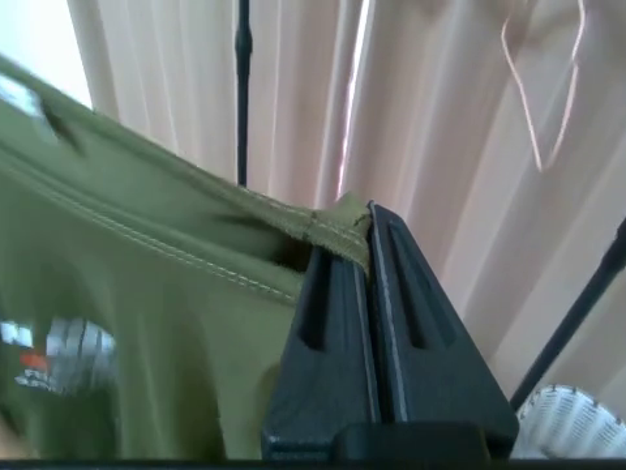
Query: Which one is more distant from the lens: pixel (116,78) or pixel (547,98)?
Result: pixel (116,78)
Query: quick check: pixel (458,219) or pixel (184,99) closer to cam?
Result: pixel (458,219)
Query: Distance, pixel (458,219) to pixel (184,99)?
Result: 79.5 centimeters
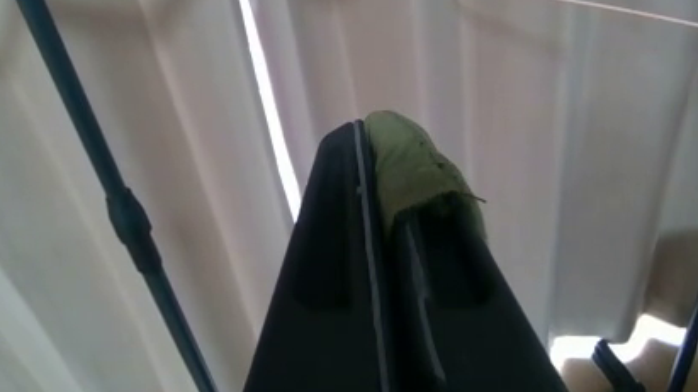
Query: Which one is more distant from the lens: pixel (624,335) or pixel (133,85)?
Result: pixel (624,335)
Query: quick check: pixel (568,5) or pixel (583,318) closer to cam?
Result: pixel (568,5)
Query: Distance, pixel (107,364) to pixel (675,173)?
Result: 99.8 centimeters
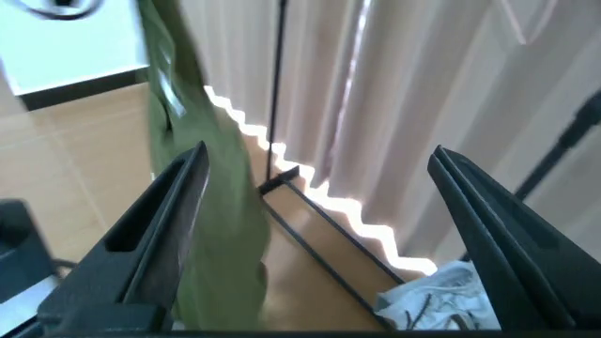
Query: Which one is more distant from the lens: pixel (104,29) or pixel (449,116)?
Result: pixel (104,29)
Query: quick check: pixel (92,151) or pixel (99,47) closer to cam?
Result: pixel (92,151)
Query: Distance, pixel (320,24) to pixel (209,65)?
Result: 74.5 centimeters
